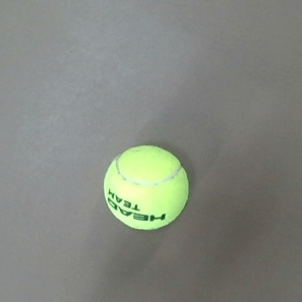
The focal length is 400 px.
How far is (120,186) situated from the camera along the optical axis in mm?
288

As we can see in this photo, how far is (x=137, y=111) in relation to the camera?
13.38 inches

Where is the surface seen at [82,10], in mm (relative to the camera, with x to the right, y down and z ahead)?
(-57, -117, 336)

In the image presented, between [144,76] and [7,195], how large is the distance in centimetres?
15.7

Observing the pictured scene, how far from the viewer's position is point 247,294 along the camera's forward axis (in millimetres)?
346

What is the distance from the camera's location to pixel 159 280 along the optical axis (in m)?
0.344

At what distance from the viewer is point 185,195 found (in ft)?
0.989

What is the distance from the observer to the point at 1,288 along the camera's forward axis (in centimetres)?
34.1

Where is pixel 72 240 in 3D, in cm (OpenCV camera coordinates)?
(-6.9, 7.9, 34.1)

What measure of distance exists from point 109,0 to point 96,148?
0.124 meters

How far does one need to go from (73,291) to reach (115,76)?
0.630 feet

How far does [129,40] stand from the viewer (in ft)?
1.108

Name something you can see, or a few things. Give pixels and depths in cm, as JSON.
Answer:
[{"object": "tennis ball", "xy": [146, 187], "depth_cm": 28.5}]

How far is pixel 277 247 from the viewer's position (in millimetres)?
346

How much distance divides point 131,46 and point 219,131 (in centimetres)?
10.3
